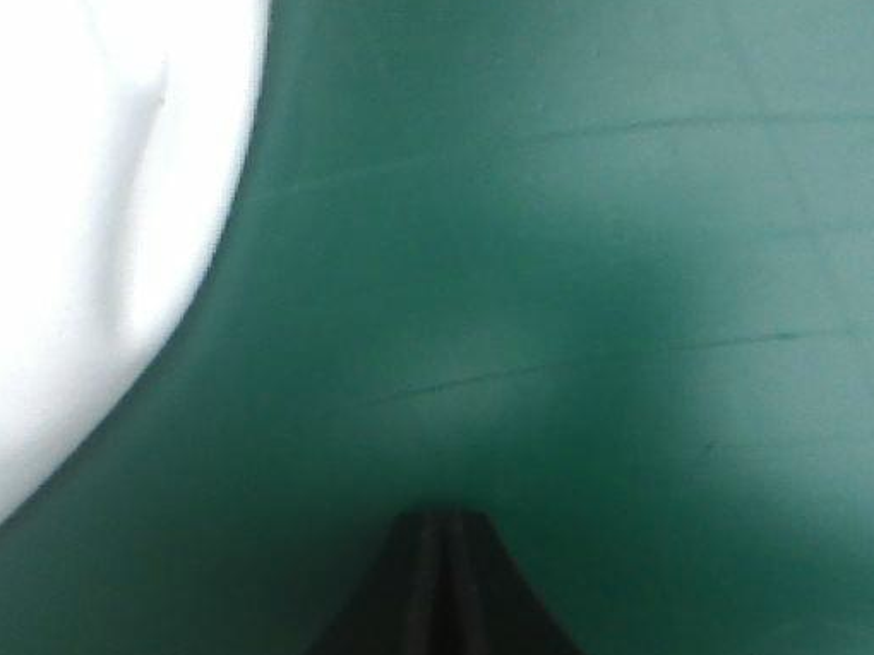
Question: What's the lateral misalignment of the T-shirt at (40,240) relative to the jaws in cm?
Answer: 5.6 cm left.

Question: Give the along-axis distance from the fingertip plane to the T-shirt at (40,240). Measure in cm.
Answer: Approximately 1.2 cm.

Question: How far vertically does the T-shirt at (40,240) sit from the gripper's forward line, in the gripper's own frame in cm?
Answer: 4.6 cm up.

